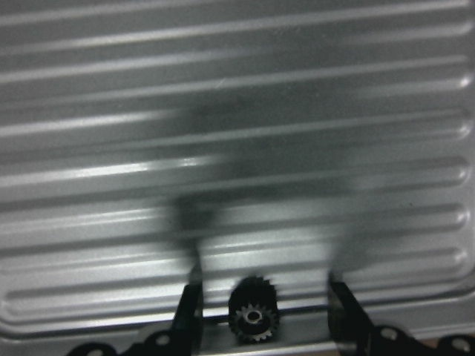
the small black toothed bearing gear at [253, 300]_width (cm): 2.1
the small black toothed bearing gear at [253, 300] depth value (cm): 15.0
